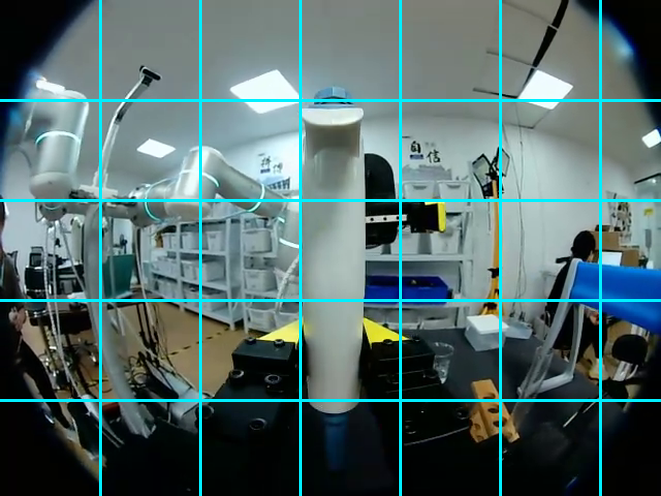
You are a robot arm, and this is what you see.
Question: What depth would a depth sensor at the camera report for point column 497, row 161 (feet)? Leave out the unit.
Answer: 4.2

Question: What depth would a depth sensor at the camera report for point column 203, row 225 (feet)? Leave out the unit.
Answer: 9.6

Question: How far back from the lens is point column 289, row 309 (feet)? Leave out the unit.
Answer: 7.2

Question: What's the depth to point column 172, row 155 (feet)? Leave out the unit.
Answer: 9.8

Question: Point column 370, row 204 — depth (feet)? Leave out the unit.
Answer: 0.8

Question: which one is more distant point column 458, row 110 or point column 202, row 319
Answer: point column 202, row 319

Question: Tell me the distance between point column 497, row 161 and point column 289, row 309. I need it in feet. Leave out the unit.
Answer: 7.9

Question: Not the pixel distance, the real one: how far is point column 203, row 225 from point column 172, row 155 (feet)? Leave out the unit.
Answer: 5.5

